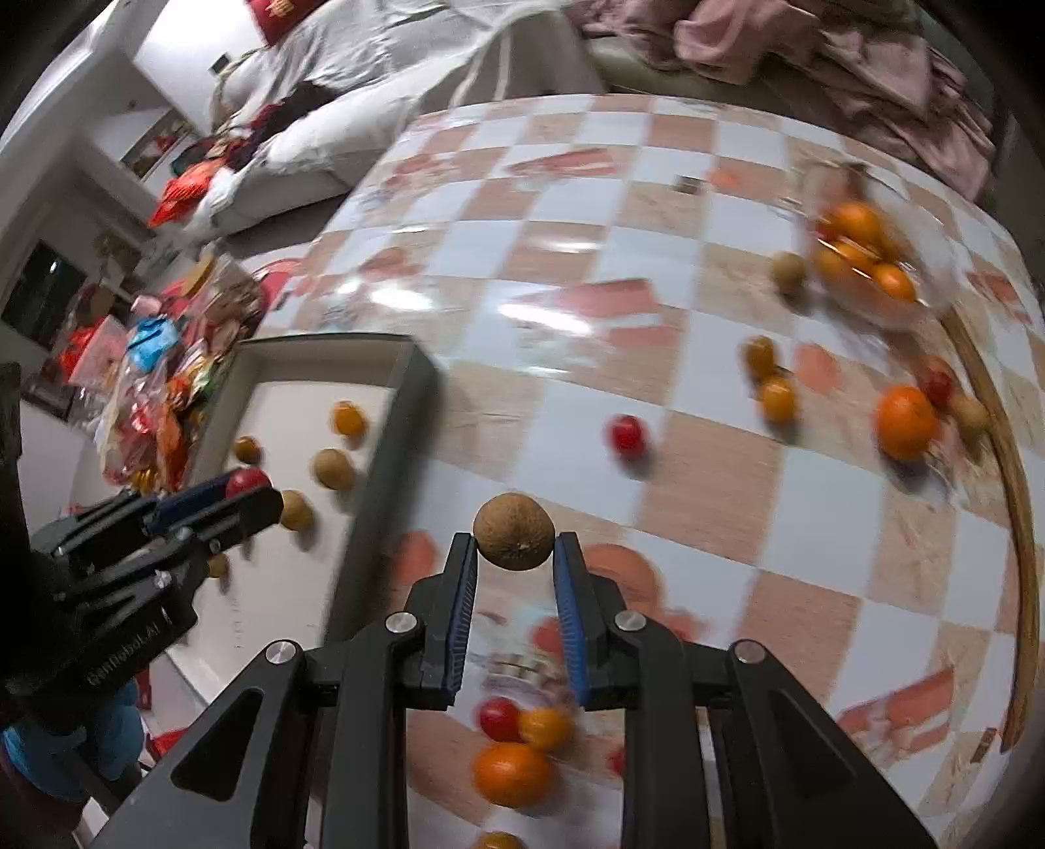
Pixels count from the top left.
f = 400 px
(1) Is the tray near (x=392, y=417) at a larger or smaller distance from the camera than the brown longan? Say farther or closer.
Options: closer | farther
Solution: farther
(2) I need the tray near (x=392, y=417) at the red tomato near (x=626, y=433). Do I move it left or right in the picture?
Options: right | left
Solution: right
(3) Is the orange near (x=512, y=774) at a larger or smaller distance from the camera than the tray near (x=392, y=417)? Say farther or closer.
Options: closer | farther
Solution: closer
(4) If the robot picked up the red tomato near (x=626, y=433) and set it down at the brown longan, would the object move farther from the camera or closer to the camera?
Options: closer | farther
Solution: closer
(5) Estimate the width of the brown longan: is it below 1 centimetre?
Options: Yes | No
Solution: No
